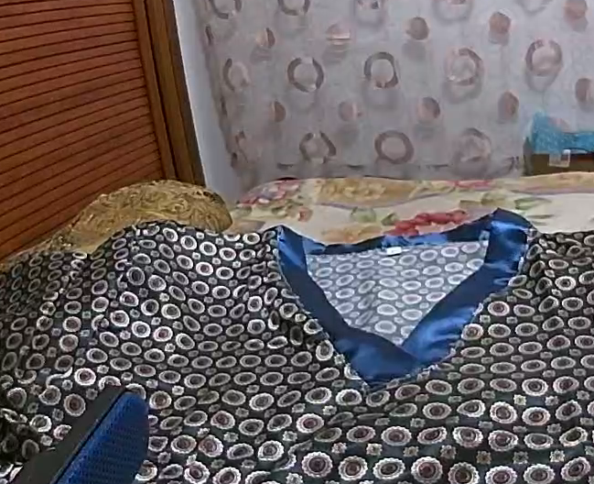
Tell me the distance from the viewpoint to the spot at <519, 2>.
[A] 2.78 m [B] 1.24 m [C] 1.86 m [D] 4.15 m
C
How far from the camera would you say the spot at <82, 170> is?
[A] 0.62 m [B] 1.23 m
B
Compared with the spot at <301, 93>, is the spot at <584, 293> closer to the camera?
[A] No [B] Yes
B
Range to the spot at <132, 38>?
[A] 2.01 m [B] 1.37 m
B
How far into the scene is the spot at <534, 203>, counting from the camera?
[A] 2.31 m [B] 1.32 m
B
